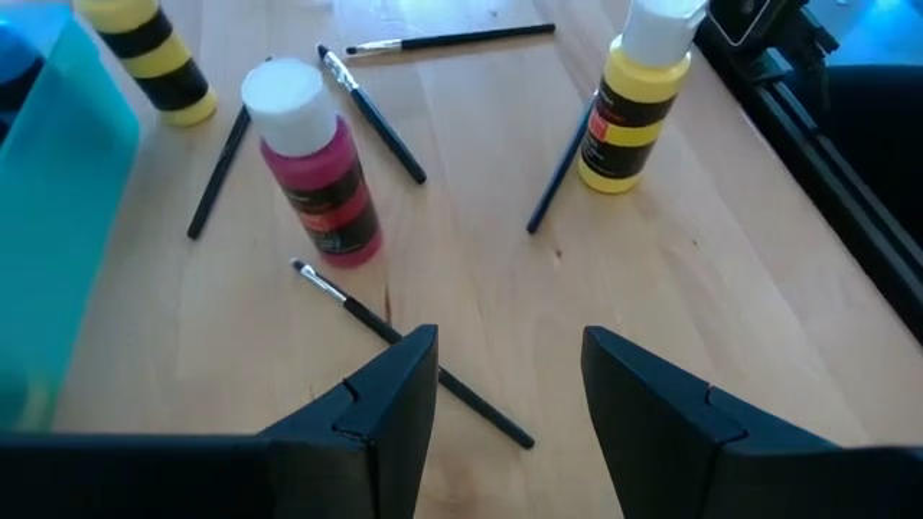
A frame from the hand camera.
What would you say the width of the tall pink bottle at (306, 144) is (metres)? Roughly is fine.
Approx. 0.03 m.
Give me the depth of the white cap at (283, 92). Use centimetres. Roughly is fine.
Approx. 15 cm.
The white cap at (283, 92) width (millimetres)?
Approx. 25 mm.
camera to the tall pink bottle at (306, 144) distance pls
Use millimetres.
Approx. 162 mm.
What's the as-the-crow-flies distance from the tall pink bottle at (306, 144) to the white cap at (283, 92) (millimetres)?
Approx. 18 mm.
